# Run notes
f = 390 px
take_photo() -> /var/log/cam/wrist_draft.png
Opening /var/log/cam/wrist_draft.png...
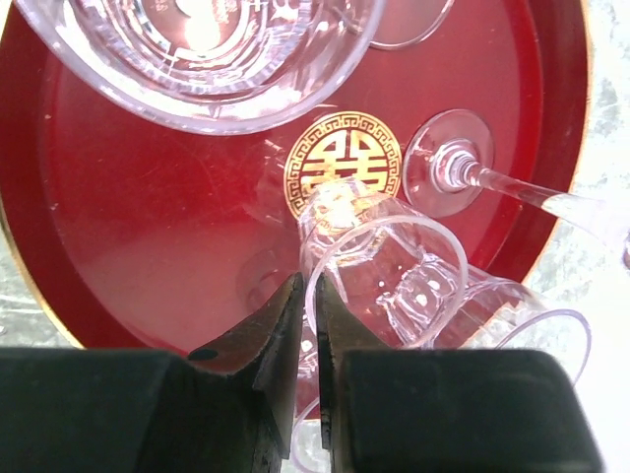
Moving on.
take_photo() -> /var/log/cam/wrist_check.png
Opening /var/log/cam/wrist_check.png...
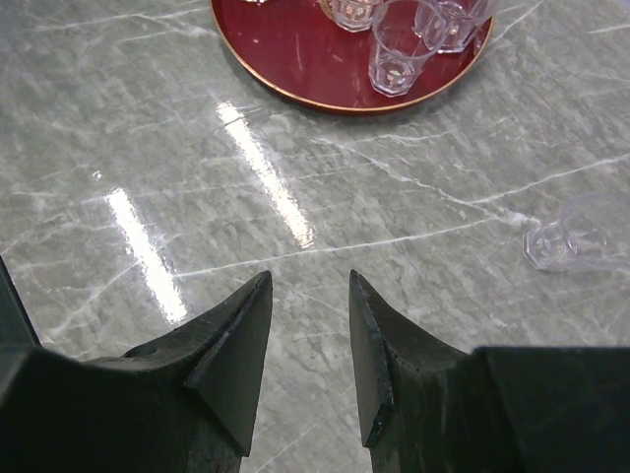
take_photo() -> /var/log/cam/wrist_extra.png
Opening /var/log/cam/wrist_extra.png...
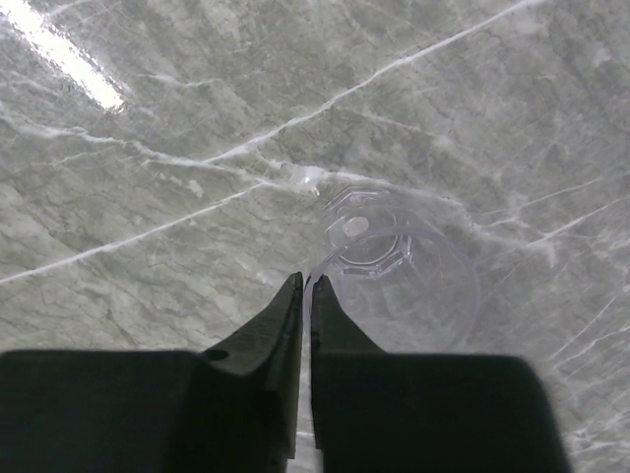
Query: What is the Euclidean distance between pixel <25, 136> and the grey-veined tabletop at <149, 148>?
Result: Approx. 2.1 in.
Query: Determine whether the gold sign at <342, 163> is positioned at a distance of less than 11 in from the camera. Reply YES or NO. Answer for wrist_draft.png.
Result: YES.
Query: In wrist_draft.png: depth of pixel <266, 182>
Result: Approx. 7.8 in.
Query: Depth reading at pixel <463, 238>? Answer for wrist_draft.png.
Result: Approx. 10.4 in.
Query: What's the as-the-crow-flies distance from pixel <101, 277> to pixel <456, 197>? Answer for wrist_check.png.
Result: Approx. 13.4 in.
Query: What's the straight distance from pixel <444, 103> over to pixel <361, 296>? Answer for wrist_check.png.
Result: Approx. 13.6 in.
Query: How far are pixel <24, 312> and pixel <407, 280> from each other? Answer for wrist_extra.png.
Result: Approx. 8.3 in.
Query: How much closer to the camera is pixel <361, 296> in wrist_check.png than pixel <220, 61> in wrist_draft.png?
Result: 1.8 in.
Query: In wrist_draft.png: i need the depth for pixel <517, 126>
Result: Approx. 9.6 in.
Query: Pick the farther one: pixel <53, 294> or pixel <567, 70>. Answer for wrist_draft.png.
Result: Pixel <567, 70>.
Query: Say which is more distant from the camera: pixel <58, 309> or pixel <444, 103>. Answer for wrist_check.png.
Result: Pixel <444, 103>.
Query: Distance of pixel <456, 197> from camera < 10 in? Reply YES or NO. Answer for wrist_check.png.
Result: NO.
